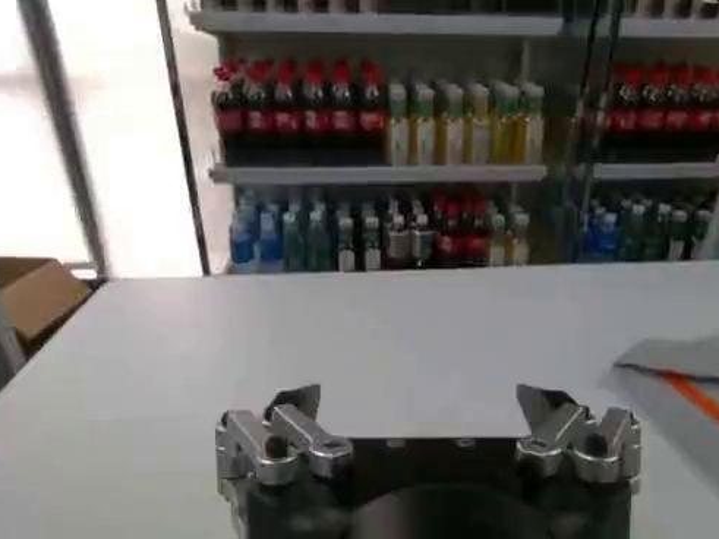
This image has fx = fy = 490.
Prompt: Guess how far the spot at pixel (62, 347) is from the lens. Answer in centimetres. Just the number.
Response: 44.3

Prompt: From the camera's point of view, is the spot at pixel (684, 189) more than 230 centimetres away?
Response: no

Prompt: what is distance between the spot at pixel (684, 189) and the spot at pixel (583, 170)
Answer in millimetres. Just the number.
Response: 598

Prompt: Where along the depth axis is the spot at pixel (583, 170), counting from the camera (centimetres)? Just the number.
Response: 116.0

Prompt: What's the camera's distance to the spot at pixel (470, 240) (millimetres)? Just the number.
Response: 1352

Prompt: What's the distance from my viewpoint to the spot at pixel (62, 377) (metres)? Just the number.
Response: 0.405

